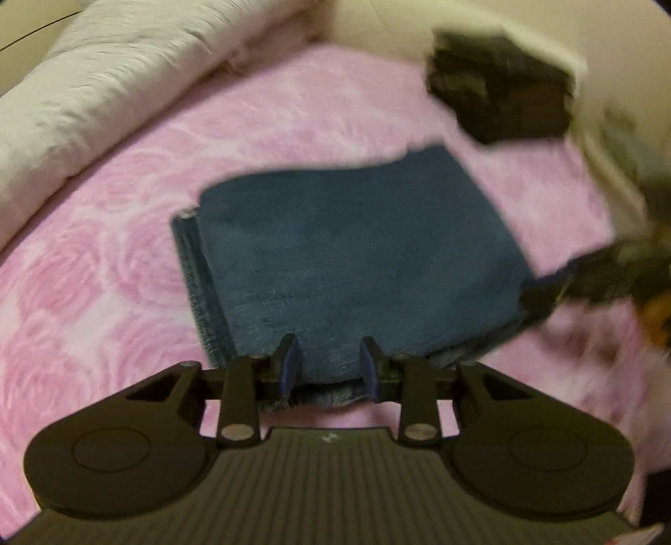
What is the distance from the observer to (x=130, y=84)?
30.2cm

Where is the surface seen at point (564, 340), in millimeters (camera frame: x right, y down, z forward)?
(238, 64, 260)

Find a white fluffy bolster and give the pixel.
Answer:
(83, 97)

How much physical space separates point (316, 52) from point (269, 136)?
48.6 centimetres

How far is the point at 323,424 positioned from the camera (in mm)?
205

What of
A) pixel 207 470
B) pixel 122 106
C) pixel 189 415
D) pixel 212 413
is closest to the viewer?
pixel 207 470

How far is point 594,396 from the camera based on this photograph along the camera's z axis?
0.224m

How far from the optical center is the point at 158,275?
25.2 centimetres

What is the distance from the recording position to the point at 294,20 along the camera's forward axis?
2.047ft

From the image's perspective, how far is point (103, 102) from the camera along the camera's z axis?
0.276 m

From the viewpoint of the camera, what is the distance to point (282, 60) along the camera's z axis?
60.1cm

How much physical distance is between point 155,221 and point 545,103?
27.76 inches

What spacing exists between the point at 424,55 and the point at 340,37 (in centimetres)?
26.4

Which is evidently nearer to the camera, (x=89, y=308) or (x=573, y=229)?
(x=89, y=308)

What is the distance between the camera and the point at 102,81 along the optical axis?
27.2 centimetres

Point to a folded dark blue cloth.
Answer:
(352, 260)

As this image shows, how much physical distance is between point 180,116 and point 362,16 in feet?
2.232

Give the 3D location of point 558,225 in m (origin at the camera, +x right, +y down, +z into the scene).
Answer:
(0.327, -0.078, 0.374)

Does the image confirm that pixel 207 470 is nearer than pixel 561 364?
Yes

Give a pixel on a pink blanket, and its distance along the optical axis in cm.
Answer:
(104,260), 24.9 cm
